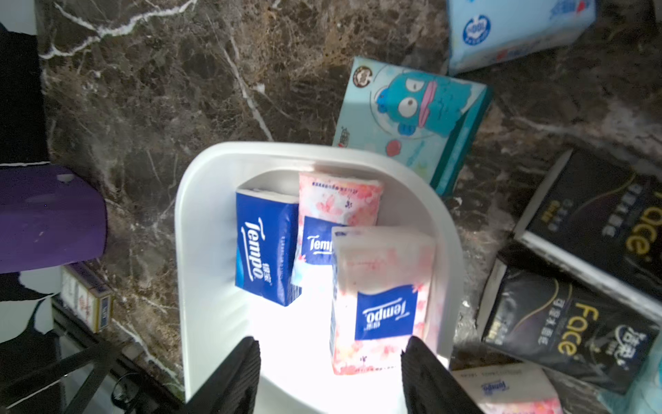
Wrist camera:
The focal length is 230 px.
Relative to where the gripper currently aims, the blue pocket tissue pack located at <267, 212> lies 4 cm left and 2 cm up.
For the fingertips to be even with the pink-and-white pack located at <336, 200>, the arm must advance 6 cm.
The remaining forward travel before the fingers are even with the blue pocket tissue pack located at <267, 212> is 7 cm.
